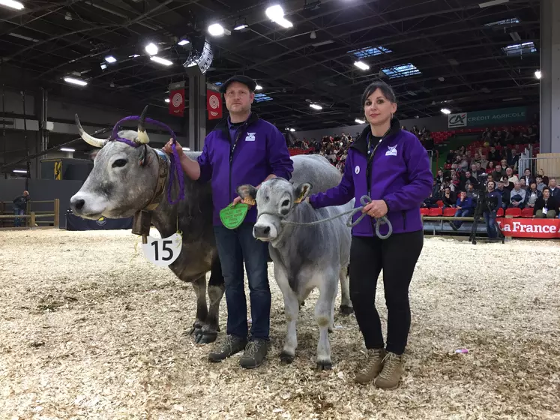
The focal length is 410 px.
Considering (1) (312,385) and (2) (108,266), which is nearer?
(1) (312,385)

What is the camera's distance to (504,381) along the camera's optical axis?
2445mm

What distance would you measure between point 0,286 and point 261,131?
15.0ft

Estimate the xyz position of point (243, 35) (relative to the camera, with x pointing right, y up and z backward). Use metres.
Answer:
(-1.45, 6.86, -16.02)

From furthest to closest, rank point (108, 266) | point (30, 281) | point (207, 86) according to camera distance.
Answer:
1. point (207, 86)
2. point (108, 266)
3. point (30, 281)

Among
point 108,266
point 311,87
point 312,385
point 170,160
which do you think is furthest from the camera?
point 311,87

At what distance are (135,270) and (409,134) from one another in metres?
5.39

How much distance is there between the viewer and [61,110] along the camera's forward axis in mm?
21953

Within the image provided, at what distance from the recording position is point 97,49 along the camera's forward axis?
16.0 meters

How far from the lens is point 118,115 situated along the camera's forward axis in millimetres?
24594

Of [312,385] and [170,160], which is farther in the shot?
[170,160]

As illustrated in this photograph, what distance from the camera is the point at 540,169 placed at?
12336 millimetres

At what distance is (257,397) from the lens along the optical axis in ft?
7.57

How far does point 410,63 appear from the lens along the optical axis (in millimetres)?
18453

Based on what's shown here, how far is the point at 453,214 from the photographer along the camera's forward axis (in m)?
12.9

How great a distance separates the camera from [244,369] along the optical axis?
105 inches

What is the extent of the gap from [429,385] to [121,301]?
3.52 m

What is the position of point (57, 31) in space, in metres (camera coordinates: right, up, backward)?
(-8.25, 6.63, -15.08)

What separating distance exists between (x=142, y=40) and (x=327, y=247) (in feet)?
48.5

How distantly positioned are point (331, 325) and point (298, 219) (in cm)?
116

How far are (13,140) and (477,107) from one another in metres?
28.9

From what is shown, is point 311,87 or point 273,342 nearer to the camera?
point 273,342

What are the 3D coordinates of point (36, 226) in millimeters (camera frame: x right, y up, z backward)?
(-9454, -625, -15781)
